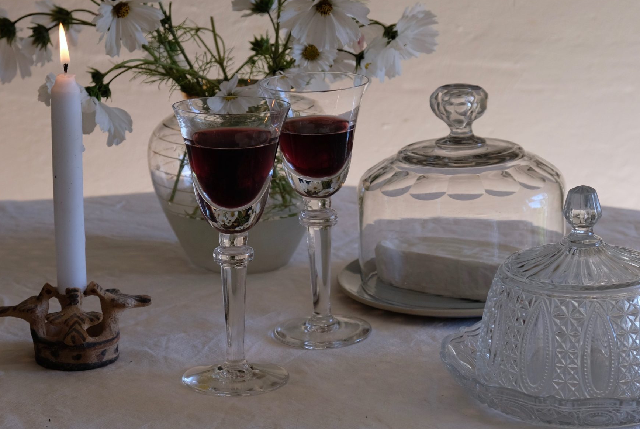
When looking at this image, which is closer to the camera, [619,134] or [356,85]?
[356,85]

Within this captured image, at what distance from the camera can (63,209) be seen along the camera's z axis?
2.40ft

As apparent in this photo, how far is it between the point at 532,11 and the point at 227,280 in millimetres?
1811

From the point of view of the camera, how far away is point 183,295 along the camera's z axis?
0.94 m

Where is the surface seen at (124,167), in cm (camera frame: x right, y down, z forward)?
(-53, -13, 241)

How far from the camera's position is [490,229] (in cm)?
90

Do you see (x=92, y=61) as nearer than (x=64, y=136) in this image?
No

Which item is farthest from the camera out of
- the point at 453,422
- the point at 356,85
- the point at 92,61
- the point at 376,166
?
the point at 92,61

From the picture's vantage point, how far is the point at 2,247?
1.12 metres

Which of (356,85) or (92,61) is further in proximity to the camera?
(92,61)

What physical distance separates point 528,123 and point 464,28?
309 mm

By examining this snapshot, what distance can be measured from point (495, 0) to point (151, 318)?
169cm

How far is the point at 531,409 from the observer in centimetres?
62

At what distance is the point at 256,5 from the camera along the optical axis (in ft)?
2.92

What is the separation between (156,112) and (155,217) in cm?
118

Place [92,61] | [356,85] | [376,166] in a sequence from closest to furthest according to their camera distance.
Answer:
[356,85] → [376,166] → [92,61]

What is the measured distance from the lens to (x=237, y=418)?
65 centimetres

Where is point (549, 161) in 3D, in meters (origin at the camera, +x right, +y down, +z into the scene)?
(0.64, -0.15, 2.45)

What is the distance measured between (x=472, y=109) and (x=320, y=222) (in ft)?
0.64

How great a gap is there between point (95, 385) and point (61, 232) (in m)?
0.13

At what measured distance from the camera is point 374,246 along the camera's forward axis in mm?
947

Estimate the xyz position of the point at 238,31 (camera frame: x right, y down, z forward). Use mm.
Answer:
(-216, -481, 2319)

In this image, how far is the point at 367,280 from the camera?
0.94 meters
